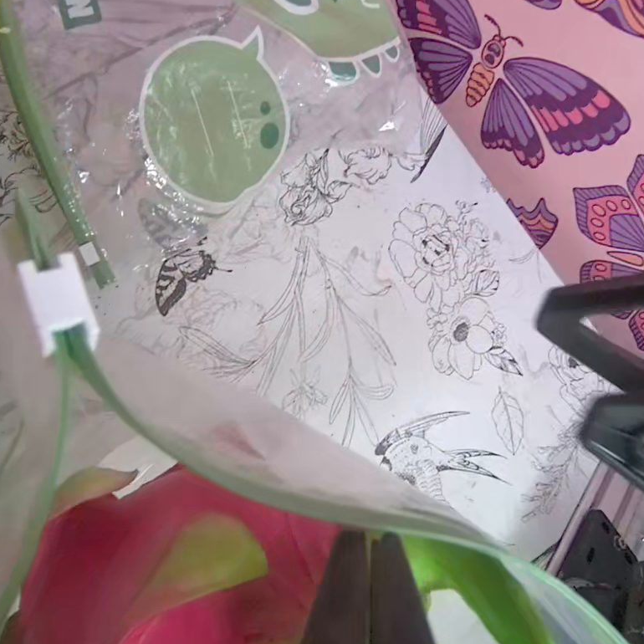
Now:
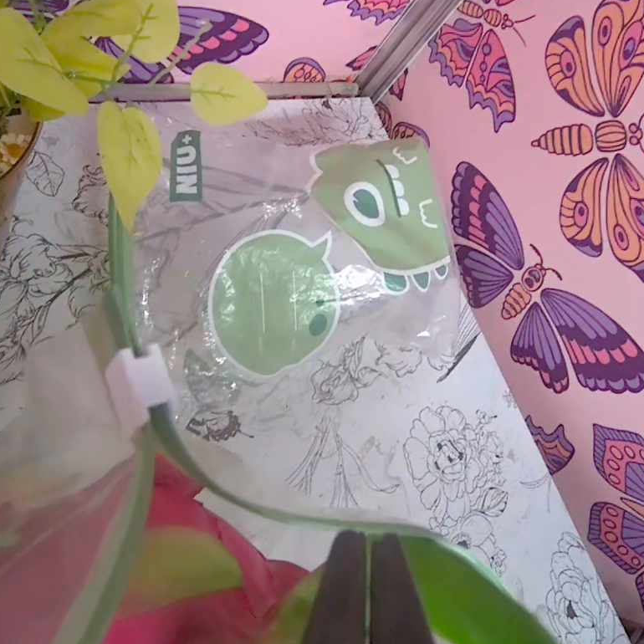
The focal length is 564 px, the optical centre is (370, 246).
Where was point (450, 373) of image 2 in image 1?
[423, 171]
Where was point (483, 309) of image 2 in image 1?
[447, 102]
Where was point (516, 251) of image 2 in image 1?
[471, 28]
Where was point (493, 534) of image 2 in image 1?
[491, 311]
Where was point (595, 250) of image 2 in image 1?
[555, 1]
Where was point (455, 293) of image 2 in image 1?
[414, 88]
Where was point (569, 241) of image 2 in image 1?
out of view
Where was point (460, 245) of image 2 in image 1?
[412, 38]
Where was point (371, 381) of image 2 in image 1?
[343, 194]
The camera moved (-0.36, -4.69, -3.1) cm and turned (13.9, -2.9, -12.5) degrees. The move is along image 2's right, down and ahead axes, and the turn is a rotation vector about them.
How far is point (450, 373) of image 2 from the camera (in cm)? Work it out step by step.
Same point in image 1: (423, 171)
Lens distortion: small, but non-square pixels can throw off triangulation
Depth by eye ≈ 64.7 cm
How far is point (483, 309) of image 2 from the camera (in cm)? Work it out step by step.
Same point in image 1: (447, 102)
Lens distortion: small, but non-square pixels can throw off triangulation
Depth by eye ≈ 75.2 cm
